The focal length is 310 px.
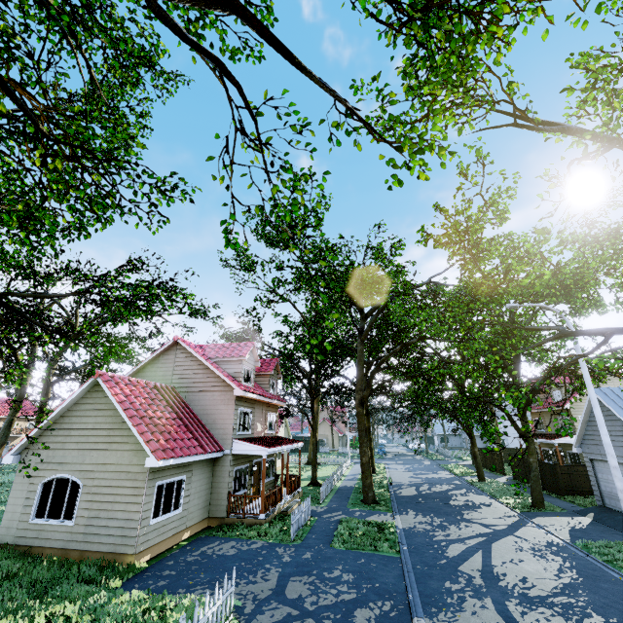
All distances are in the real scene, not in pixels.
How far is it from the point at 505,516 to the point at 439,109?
21.2 metres

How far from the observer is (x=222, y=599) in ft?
24.2

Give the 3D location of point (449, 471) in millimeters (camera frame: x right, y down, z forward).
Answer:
(15781, 18346, 35688)

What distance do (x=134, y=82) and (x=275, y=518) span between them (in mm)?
21146

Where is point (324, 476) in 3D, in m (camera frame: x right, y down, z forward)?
(1.30, 16.31, 30.80)

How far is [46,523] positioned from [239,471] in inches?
319

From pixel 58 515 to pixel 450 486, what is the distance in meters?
27.1

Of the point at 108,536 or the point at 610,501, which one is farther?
the point at 610,501

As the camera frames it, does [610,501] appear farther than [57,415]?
Yes

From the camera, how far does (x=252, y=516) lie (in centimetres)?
1520

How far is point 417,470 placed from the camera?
36719 mm

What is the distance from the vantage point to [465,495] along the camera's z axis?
899 inches

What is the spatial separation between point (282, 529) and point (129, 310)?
11.9 m

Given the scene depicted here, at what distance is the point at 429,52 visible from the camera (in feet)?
19.1

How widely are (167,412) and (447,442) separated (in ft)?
245

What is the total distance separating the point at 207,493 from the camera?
50.2ft

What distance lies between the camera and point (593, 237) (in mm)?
9477

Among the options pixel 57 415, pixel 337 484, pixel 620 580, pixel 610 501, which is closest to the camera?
pixel 620 580

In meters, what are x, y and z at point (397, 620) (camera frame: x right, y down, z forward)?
(2.20, 7.89, 7.95)

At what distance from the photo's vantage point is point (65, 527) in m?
11.4

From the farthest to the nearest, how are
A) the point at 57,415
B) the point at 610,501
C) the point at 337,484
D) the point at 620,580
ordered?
the point at 337,484 → the point at 610,501 → the point at 57,415 → the point at 620,580

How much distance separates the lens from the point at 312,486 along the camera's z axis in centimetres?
2553
